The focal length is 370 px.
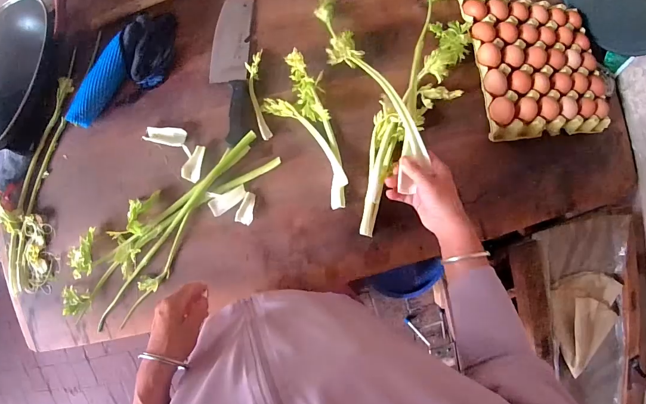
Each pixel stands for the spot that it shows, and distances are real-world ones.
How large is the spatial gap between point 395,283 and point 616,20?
966 mm

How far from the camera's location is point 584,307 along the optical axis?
0.612 metres

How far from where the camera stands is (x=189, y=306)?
1.339 feet

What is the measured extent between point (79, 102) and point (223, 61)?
0.265 metres

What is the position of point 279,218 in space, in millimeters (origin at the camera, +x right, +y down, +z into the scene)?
(-70, 26, 580)

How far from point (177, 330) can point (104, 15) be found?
59.9 cm

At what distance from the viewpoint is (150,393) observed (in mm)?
314

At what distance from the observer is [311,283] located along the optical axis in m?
0.574

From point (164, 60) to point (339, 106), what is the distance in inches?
12.25

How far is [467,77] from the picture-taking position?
583mm

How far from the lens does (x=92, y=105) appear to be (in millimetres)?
530

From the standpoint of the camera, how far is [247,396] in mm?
261

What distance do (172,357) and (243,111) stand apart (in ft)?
1.250

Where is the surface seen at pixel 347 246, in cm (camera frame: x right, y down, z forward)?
(3.9, 7.0, 57.7)

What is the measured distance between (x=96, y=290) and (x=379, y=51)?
0.645m

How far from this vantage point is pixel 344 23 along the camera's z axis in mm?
583

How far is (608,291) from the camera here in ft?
2.051

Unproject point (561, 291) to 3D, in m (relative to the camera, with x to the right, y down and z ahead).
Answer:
(0.478, 0.176, 0.611)
